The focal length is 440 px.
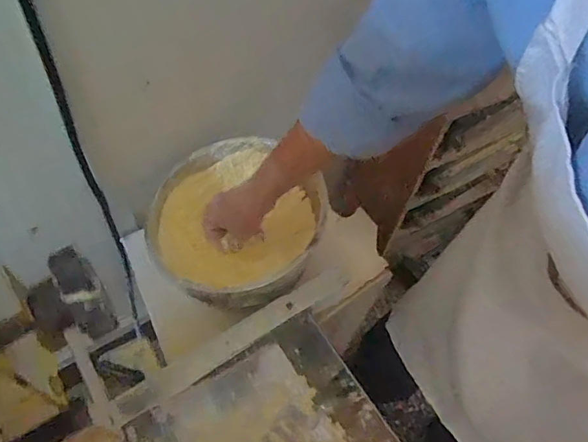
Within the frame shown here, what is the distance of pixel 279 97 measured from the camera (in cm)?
61.3

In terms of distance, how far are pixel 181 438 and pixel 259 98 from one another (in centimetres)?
45.7

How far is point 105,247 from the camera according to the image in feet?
2.301

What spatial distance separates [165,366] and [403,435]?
2.613ft

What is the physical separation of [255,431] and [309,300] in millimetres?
180

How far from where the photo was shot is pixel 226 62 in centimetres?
52.0

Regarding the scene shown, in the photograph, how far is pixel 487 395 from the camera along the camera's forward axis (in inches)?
25.82

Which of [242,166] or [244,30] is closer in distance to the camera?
[244,30]

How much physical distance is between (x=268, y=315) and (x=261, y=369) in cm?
7.4

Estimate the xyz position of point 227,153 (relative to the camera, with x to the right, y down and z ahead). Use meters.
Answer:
(-0.106, -0.105, 0.680)

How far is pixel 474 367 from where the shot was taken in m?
0.663

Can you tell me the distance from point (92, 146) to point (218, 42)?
22.1 centimetres

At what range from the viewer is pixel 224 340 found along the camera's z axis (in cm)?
56.1

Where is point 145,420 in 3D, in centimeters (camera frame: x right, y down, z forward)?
(-19.0, 25.6, 54.2)

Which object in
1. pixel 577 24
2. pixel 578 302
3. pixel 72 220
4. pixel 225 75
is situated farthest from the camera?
pixel 72 220

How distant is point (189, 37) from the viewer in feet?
1.498

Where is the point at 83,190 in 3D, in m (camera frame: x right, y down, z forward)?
(-0.311, -0.046, 0.612)

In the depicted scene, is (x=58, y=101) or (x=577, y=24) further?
(x=58, y=101)

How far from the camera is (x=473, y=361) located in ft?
2.165

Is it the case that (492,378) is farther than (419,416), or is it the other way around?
(419,416)

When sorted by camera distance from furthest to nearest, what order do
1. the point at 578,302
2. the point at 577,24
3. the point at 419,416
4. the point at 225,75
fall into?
the point at 419,416, the point at 225,75, the point at 578,302, the point at 577,24

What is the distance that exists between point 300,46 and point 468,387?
53.6 cm

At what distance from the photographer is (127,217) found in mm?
694
